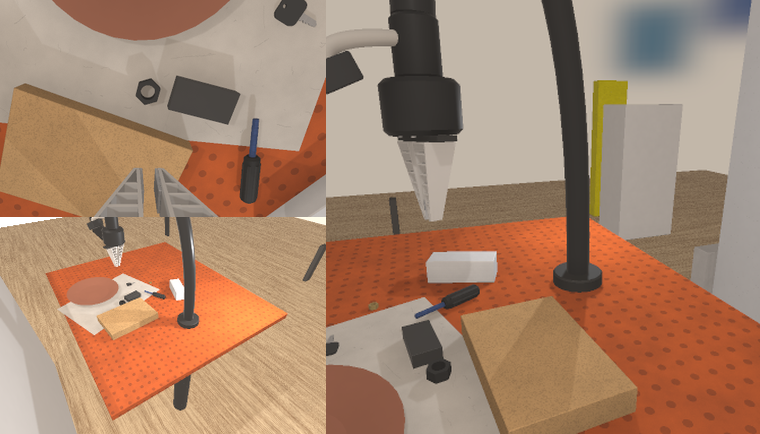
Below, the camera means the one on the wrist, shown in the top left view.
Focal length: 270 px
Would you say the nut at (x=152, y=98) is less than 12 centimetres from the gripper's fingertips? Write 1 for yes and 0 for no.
0
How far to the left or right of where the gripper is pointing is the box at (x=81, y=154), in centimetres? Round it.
left: 7
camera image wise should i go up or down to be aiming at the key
up
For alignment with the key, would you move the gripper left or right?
right
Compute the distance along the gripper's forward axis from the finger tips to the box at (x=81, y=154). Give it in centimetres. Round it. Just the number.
16
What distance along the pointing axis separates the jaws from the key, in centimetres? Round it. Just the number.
18
